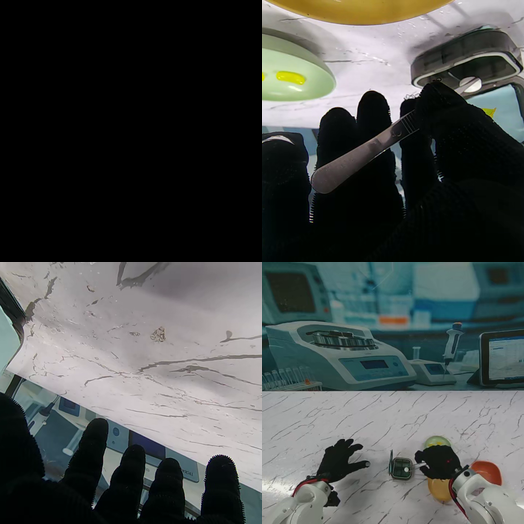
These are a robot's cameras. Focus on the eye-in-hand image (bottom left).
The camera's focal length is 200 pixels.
The range from the camera to the spot at pixel (254, 273) is 0.075 meters.
The 3D distance between the spot at pixel (94, 378) and the spot at pixel (165, 324) comes to 0.169 meters.
The camera is separated from the spot at pixel (165, 324) by 0.117 meters.
Along the camera's viewing axis, the spot at pixel (178, 352) is 0.135 meters out.
The vector from the spot at pixel (20, 323) to the spot at pixel (178, 352) has a length of 0.148 meters.
The distance between the lens and the spot at pixel (94, 378) is 0.269 meters.
